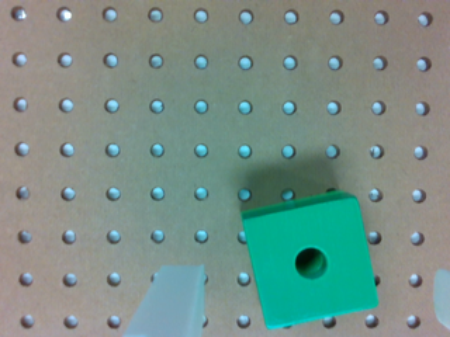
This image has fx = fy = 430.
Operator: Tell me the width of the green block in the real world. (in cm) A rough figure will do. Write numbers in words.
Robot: six centimetres
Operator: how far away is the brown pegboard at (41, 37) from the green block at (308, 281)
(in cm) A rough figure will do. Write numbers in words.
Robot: twenty centimetres
